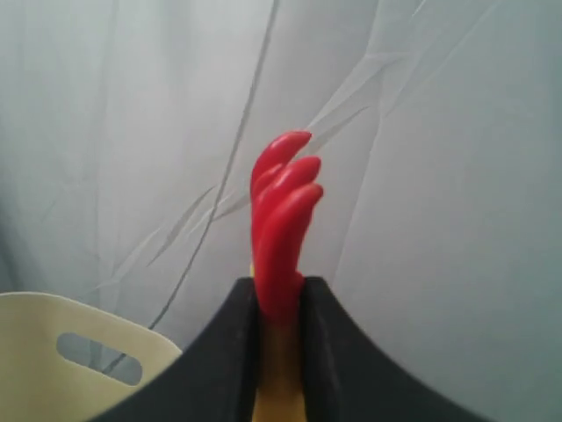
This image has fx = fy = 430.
**Estimate the real-world distance between point (x=278, y=175) and point (x=103, y=283). Tell me briefly.**
About 19.5 inches.

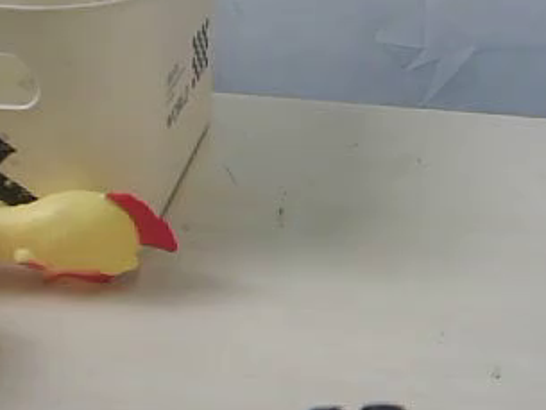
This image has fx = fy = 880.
**Estimate the real-world distance between point (x=332, y=24) and point (x=58, y=237). Tell me briefly.**
About 16.7 inches.

